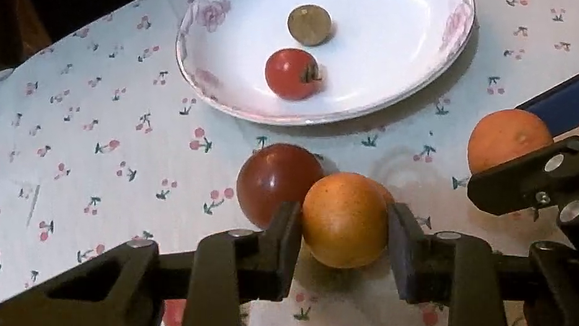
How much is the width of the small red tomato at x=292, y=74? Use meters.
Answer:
0.030 m
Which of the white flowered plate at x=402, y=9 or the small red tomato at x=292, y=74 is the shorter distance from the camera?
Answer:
The small red tomato
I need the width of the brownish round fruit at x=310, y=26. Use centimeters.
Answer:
2.7 cm
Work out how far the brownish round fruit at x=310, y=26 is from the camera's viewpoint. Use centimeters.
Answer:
27.8 cm
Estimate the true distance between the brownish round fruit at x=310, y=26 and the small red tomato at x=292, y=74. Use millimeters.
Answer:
46 mm
